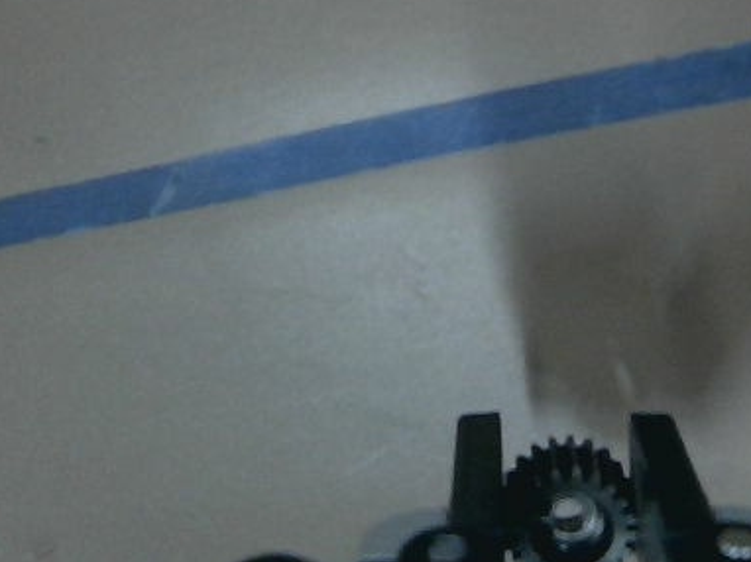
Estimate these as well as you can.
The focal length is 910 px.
The distance separating the small black toothed bearing gear located at (569, 492) from the fingertips is 1.9 centimeters.
